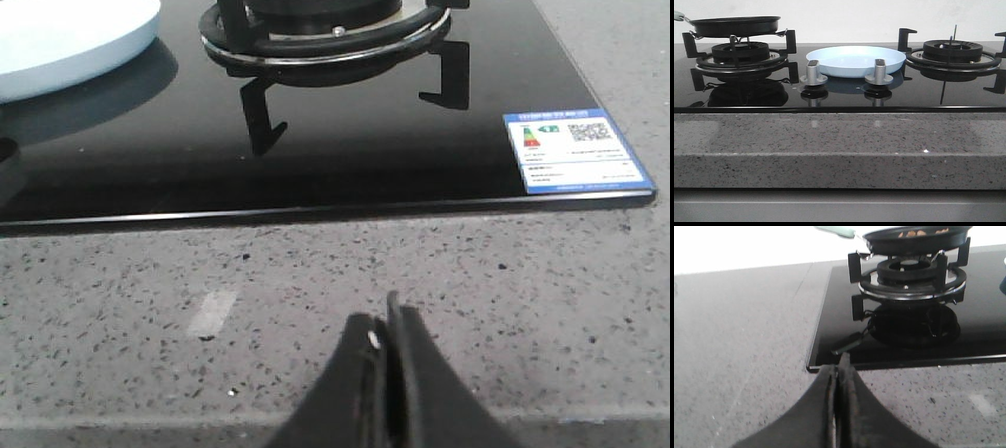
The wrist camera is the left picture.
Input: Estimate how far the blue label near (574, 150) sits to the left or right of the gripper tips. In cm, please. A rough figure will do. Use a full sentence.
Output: The sideways correction needed to align the end effector with the blue label near (574, 150) is 8 cm right.
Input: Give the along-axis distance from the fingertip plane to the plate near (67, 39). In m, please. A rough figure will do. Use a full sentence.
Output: The along-axis distance from the fingertips to the plate near (67, 39) works out to 0.33 m.
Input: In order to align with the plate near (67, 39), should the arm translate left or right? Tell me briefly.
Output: The plate near (67, 39) lies to the gripper's left.
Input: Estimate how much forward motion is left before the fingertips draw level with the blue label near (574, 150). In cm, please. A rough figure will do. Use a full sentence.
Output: The fingertips would draw level with the blue label near (574, 150) after a forward move of 14 cm.
